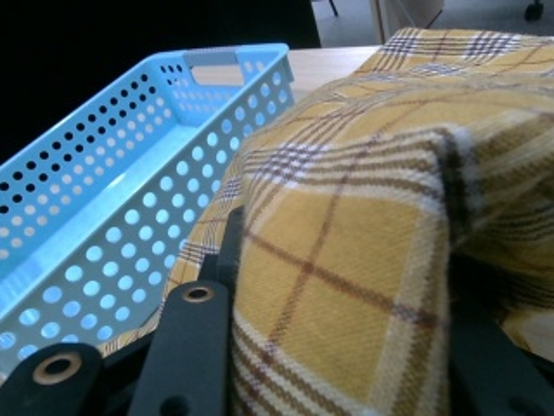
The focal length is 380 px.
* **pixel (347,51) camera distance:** 17.1 inches
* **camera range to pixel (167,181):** 9.3 inches
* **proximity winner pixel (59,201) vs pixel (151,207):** pixel (151,207)
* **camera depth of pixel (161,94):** 17.0 inches
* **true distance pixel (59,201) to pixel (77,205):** 0.7 inches
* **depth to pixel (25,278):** 13.5 inches
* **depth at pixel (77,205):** 15.2 inches
